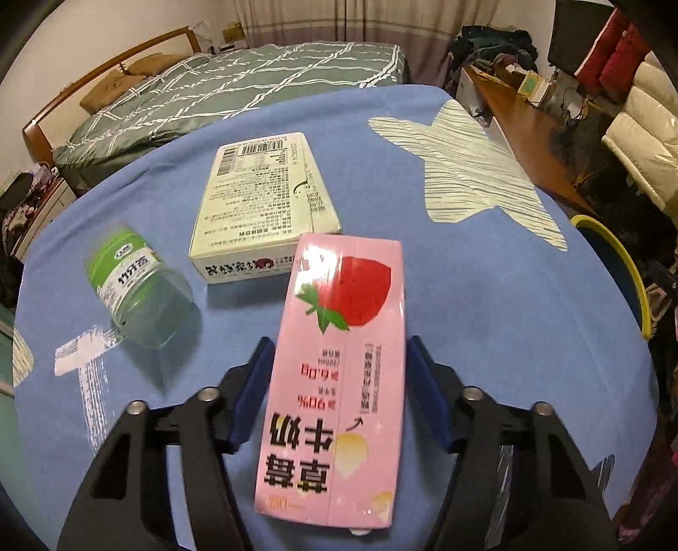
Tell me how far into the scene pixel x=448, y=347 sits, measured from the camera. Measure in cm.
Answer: About 13.2 cm from the camera.
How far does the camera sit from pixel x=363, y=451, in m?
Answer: Pixel x=363, y=451 sits about 0.074 m away.
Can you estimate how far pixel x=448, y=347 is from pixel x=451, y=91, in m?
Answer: About 2.694 m.
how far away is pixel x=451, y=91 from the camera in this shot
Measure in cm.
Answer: About 181.9 cm.
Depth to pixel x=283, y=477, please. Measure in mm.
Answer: It's 68 mm away.
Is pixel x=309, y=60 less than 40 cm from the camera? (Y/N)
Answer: N
